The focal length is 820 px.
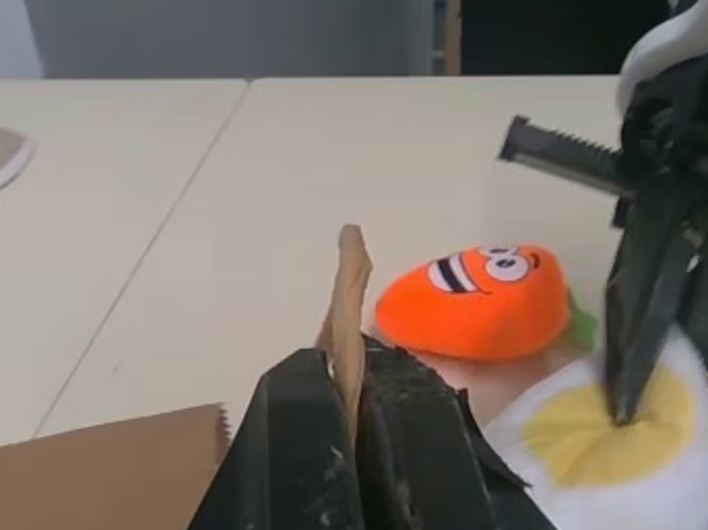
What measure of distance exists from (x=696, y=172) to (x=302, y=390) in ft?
0.588

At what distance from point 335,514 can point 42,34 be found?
3.491 feet

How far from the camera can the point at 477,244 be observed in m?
0.498

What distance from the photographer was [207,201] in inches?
22.12

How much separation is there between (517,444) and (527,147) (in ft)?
0.307

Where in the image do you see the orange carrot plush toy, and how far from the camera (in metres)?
[471,300], 0.397 metres

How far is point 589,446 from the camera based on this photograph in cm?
19.4

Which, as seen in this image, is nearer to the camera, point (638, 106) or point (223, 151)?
point (638, 106)

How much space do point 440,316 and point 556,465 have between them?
0.212m

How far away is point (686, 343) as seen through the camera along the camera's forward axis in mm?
220

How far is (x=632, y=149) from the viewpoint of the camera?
243mm

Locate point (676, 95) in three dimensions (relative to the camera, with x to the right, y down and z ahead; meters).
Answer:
(0.084, -0.044, 0.225)

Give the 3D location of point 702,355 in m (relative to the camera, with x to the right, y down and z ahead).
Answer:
(0.092, 0.024, 0.225)

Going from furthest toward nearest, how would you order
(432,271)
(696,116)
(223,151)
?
(223,151) > (432,271) > (696,116)

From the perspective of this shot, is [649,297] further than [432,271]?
No

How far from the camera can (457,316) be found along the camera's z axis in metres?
0.398

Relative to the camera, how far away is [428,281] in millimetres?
412

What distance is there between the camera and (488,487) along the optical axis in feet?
0.219
